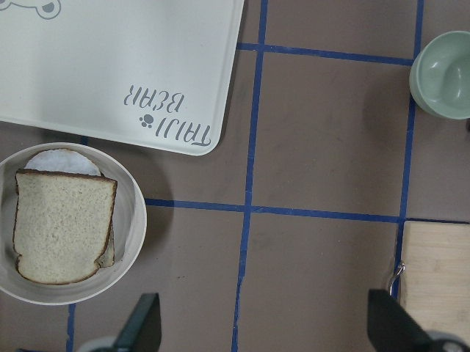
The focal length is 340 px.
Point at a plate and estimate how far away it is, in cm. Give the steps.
Position in the image: (136, 235)
Edges: (73, 143), (73, 303)
Span in pixels = 303 − 143 = 160 px
True span ≈ 21.4 cm
Distance = focal length × true span ÷ span in pixels = 340 × 21.4 ÷ 160 = 45.5 cm
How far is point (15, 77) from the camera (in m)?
0.48
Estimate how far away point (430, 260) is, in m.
0.51
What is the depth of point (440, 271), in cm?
50.4
